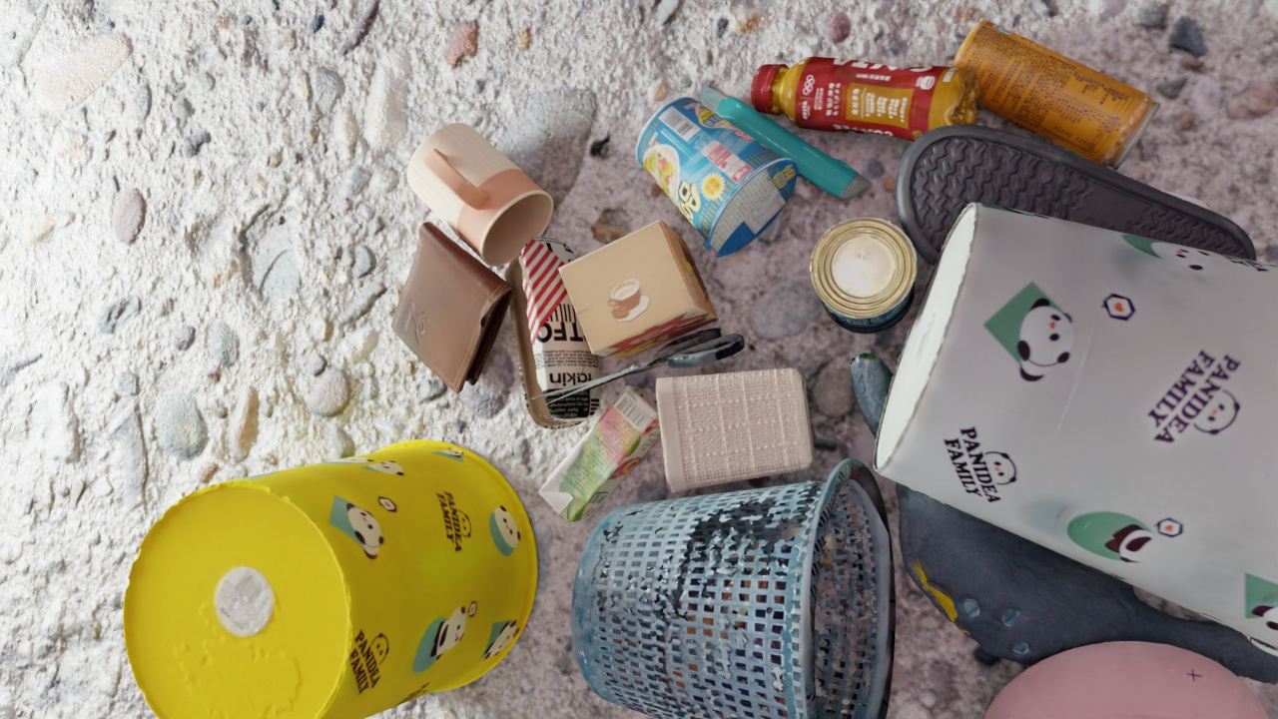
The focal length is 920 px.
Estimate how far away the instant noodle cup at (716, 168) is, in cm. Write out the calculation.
Edge pixels: (640, 132), (777, 217)
Actual span: about 13.2 cm
Span in the image = sqrt((777 - 640)^2 + (217 - 132)^2) = 161 px
Distance from the camera = focal length * actual span / span in the image = 920 * 13.2 / 161 = 75.4 cm
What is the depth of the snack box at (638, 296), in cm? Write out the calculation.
Edge pixels: (576, 318), (697, 267)
Actual span: about 10.8 cm
Span in the image = sqrt((697 - 576)^2 + (318 - 267)^2) = 131 px
Distance from the camera = focal length * actual span / span in the image = 920 * 10.8 / 131 = 75.8 cm
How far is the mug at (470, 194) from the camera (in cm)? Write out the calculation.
Edge pixels: (431, 133), (537, 238)
Actual span: about 12.9 cm
Span in the image = sqrt((537 - 431)^2 + (238 - 133)^2) = 149 px
Distance from the camera = focal length * actual span / span in the image = 920 * 12.9 / 149 = 79.7 cm
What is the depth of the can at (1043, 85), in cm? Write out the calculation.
Edge pixels: (958, 50), (1140, 137)
Actual span: about 15.3 cm
Span in the image = sqrt((1140 - 958)^2 + (137 - 50)^2) = 202 px
Distance from the camera = focal length * actual span / span in the image = 920 * 15.3 / 202 = 69.7 cm
